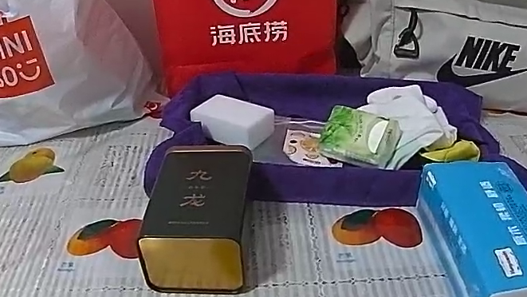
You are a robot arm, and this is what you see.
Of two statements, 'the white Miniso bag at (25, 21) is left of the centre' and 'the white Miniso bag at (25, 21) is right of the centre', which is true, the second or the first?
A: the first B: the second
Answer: A: the first
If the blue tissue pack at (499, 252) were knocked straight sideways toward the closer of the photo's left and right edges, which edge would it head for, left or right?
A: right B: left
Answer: A: right
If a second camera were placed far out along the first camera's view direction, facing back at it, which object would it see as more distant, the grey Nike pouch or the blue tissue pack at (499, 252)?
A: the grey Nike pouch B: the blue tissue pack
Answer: B: the blue tissue pack
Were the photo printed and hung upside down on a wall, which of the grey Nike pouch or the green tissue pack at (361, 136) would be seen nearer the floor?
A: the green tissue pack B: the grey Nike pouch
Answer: B: the grey Nike pouch
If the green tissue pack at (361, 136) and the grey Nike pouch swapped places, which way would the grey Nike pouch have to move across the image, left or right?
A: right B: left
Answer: B: left
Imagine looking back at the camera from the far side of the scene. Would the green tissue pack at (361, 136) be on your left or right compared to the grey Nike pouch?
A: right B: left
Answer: A: right
